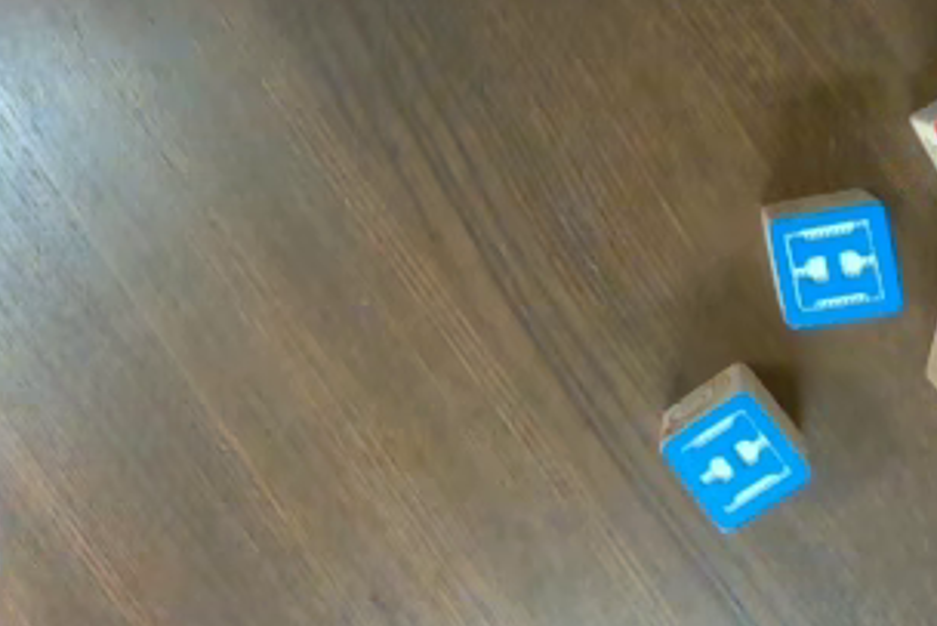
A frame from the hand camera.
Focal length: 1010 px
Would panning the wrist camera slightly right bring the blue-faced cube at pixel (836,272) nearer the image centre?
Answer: Yes.
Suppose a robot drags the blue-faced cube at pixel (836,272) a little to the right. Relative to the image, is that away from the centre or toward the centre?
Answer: Away from the centre.
